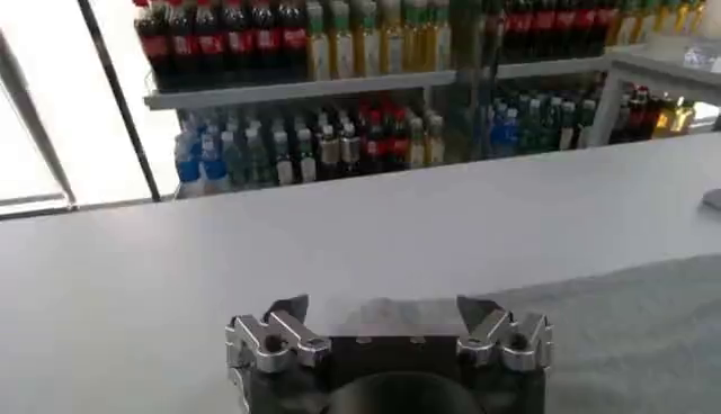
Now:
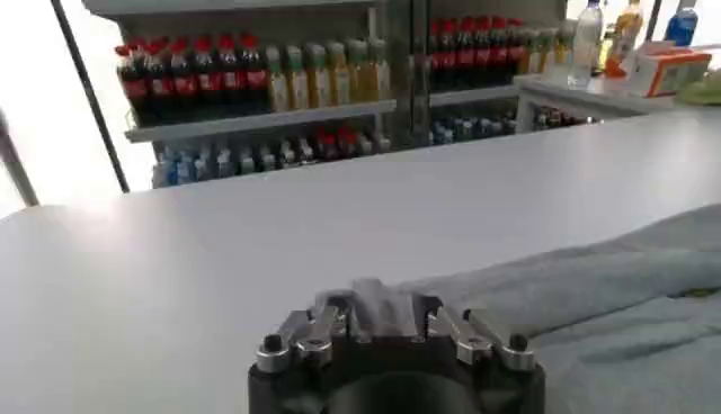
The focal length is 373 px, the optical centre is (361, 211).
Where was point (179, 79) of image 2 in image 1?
[205, 37]
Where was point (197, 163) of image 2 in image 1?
[224, 135]
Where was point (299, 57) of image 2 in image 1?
[345, 14]
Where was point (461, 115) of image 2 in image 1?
[528, 90]
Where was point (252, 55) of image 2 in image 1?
[291, 10]
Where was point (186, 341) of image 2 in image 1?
out of view
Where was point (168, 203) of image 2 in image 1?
[179, 230]
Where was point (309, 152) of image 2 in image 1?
[350, 128]
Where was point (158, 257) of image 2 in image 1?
[154, 352]
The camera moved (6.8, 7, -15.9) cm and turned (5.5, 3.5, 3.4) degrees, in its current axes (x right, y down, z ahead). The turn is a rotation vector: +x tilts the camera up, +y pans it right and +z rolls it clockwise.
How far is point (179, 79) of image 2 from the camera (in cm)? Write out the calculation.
In image 1: (205, 37)
Lens distortion: small
Corrected for the turn = (205, 37) rotated by (-5.5, -3.5, -3.4) degrees = (175, 85)
Parallax in y = 85 − 79 = 6 px, too small to triangulate
Estimated depth ≈ 112.8 cm
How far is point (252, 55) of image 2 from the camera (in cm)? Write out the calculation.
In image 1: (291, 10)
Lens distortion: small
Corrected for the turn = (291, 10) rotated by (-5.5, -3.5, -3.4) degrees = (260, 57)
Parallax in x = 260 − 252 = 8 px, too small to triangulate
Estimated depth ≈ 117.2 cm
